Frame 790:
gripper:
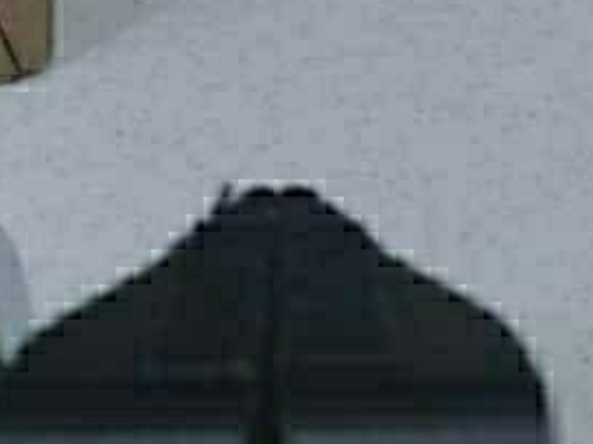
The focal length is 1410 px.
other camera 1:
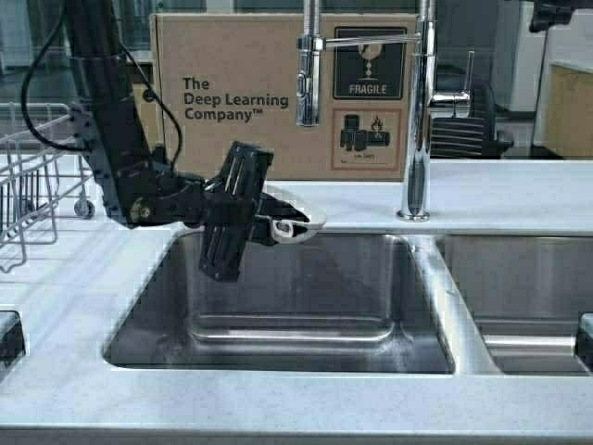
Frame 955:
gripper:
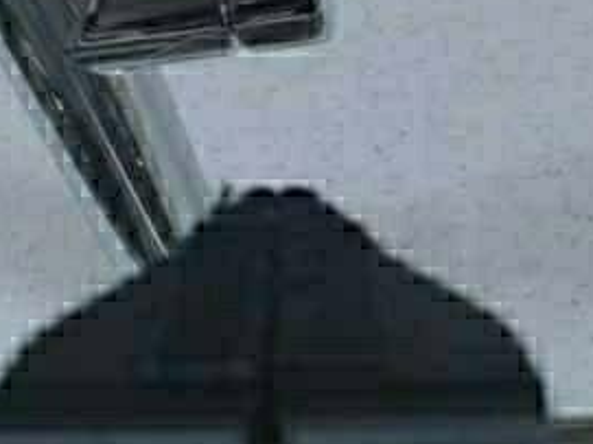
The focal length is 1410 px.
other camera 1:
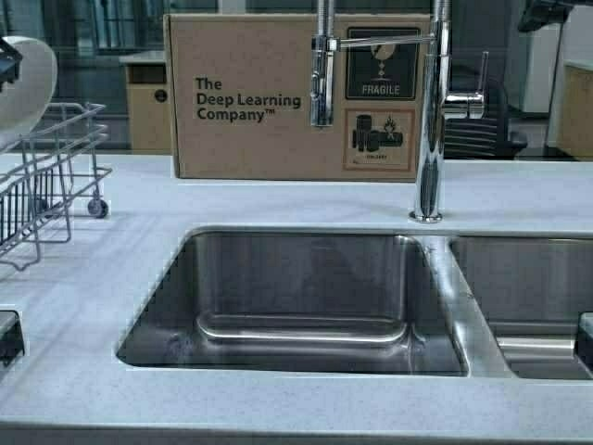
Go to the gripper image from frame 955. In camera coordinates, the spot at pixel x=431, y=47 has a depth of 55.0 centimeters.
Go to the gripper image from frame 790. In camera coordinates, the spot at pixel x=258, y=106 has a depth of 55.1 centimeters.
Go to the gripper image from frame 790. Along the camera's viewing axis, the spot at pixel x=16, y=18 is 54.2 centimeters out.
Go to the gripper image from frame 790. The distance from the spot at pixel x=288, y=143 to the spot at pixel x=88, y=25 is 10.6 centimeters.
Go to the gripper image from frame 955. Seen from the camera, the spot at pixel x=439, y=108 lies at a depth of 53.5 centimeters.
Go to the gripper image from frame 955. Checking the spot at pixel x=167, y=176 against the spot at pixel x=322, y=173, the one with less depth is the spot at pixel x=167, y=176.
